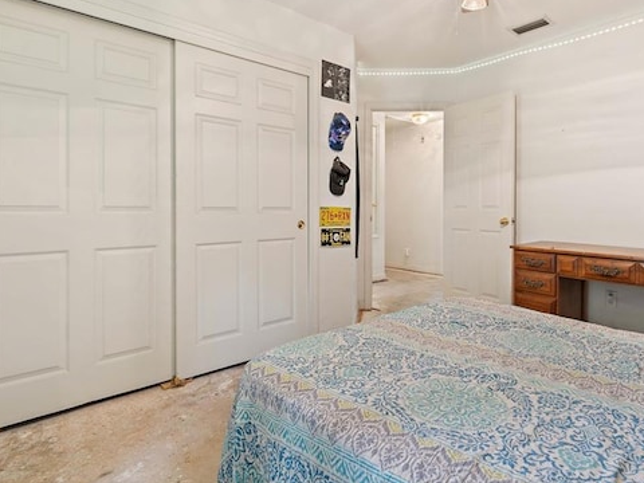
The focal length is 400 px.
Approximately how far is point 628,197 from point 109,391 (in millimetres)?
3578

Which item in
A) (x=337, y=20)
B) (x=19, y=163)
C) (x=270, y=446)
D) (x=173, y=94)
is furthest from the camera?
(x=337, y=20)

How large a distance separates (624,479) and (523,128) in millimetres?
3283

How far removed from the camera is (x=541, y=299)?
2691mm

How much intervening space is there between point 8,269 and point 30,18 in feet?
3.91

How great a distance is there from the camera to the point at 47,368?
2126 mm

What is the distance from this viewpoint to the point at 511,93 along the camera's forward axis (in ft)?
10.5

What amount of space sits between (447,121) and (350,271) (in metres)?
1.78

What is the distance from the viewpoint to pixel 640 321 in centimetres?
269

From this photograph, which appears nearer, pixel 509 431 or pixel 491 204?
pixel 509 431

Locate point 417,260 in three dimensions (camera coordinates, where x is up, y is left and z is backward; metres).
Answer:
(-0.30, -1.55, -6.22)

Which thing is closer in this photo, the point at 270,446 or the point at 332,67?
the point at 270,446

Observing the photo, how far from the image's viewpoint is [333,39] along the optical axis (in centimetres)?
304

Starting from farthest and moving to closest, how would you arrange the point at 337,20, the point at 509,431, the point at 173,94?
the point at 337,20 → the point at 173,94 → the point at 509,431

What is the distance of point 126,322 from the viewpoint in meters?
2.34

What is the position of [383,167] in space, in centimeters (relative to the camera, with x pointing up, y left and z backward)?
(111, -92, -576)

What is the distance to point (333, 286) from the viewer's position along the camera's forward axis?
3.19m

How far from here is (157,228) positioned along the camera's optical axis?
2392mm

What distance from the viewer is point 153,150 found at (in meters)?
2.35

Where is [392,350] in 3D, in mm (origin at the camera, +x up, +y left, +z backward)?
(-340, -226, -1241)

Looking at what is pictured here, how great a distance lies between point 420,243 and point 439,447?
18.4ft

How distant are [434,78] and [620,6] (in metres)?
1.67

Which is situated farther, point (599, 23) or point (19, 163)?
point (599, 23)
